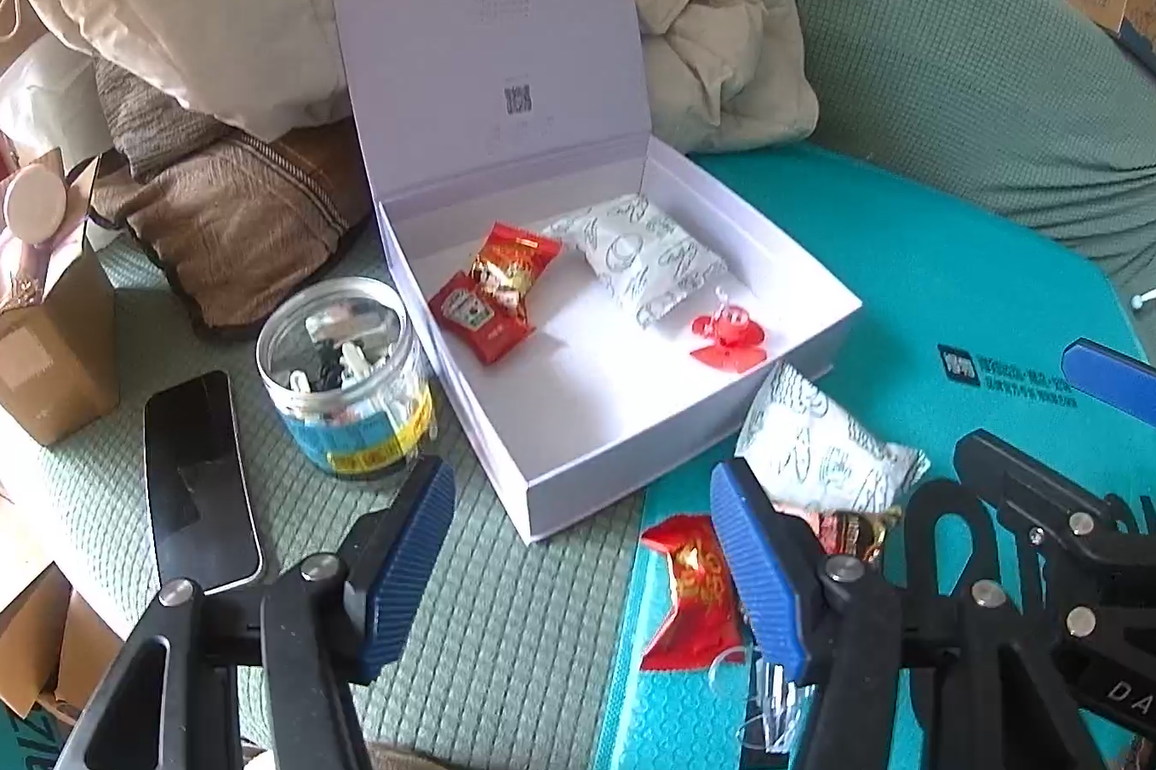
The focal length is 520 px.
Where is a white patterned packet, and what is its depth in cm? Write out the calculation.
Pixel: (643, 263)
Endpoints: (604, 283), (668, 216)
Size in the image = √((668 - 604)² + (283 - 216)²) = 93 px
Actual size ≈ 6.1 cm
Depth = focal length · actual size / size in the image = 520 · 6.1 / 93 = 34.1 cm
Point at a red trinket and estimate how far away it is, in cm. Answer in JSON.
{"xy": [729, 339], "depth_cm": 30.9}
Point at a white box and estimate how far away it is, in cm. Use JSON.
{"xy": [686, 424], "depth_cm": 23.8}
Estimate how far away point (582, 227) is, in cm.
33.4
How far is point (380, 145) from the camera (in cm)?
30.5
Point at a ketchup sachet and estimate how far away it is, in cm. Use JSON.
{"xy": [477, 316], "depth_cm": 31.1}
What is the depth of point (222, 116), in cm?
24.8
